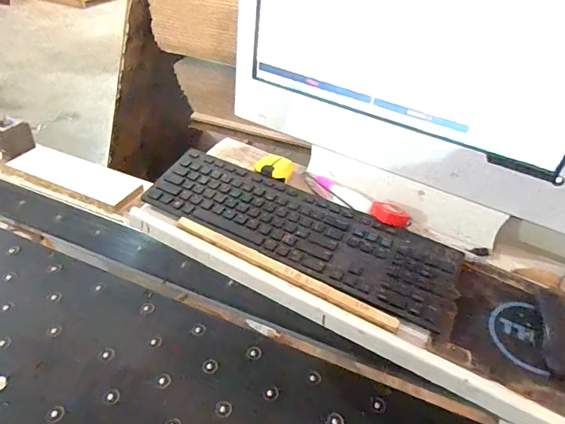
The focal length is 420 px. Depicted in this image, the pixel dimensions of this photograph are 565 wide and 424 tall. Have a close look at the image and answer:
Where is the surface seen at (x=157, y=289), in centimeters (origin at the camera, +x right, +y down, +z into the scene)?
(-23.4, 14.5, 79.4)

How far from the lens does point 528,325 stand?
0.505 metres

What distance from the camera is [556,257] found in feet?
1.971

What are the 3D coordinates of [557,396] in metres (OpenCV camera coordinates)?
(0.288, 0.193, 0.445)

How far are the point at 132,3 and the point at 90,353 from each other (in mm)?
1385

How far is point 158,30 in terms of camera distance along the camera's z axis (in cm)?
167.9

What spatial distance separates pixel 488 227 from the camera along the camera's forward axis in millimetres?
584

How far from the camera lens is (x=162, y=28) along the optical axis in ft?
5.550

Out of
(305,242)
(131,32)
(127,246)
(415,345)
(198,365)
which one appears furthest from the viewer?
(131,32)

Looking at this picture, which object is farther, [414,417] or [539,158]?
[414,417]

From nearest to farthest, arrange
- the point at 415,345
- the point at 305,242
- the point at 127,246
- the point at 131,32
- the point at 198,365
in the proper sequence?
1. the point at 415,345
2. the point at 305,242
3. the point at 198,365
4. the point at 127,246
5. the point at 131,32

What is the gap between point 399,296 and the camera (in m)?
0.509

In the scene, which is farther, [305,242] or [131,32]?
[131,32]

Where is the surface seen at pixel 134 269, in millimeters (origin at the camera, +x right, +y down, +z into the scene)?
(-289, 112, 827)

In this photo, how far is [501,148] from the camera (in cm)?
54.7

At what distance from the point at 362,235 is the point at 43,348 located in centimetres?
50.5

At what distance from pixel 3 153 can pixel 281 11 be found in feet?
1.857

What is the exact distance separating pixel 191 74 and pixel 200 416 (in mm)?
1621

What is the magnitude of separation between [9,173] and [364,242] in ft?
2.178

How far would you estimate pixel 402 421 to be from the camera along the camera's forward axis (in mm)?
594

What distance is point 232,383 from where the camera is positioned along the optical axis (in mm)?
618

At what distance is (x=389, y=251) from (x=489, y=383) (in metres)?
0.184
